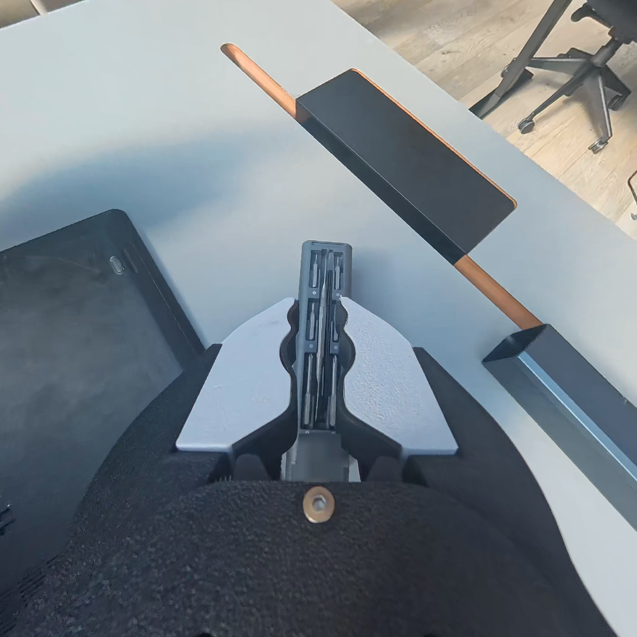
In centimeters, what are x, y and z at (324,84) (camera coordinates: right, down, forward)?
(0.7, -27.4, 31.4)

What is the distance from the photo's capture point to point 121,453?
2.39 inches

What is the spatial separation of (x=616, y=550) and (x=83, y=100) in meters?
0.615

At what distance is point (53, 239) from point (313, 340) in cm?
23.0

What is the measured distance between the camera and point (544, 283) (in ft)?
0.848

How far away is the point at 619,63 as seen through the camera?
5.440ft

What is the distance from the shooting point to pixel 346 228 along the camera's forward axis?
0.259m

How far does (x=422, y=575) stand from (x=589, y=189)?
1976 mm

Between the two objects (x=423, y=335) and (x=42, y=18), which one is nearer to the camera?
(x=423, y=335)

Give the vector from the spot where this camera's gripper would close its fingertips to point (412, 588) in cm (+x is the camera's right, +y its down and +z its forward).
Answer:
(1.4, 4.9, -10.4)

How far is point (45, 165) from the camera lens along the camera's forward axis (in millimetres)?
252

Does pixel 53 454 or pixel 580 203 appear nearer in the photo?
pixel 53 454

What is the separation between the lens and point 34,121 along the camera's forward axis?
0.870 feet

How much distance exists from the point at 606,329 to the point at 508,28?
2.485 meters

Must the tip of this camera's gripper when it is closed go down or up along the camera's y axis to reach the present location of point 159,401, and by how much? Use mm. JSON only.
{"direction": "down", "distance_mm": 31}

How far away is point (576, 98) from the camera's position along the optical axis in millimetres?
1515

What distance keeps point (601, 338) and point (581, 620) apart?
30.3cm

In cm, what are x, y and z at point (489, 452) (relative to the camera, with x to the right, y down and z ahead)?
(4.0, 3.1, 6.3)

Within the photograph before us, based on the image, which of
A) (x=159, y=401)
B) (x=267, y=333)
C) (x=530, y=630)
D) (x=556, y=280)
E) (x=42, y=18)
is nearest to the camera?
(x=530, y=630)

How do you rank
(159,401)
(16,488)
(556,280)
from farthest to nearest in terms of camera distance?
(556,280), (16,488), (159,401)

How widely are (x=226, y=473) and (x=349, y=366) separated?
0.048 m

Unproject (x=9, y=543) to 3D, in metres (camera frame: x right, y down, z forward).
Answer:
(-0.184, 0.134, 0.159)

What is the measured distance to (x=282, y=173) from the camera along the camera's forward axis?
0.272 meters

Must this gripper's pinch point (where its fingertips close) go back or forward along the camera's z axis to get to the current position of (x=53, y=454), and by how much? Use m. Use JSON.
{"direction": "forward", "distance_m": 0.030}

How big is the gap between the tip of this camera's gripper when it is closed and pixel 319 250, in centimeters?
7.5

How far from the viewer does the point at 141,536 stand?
45 mm

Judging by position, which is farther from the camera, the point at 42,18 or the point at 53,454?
the point at 42,18
